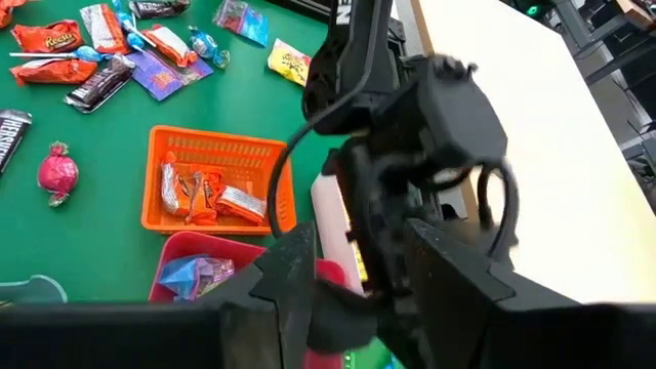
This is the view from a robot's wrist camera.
Could you tell me how far to the left or right the orange bin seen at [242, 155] is from the fingers in mm?
left by 114

How far forward of the tool tip is the orange bin, along the tool axis in mm? Number only.
298

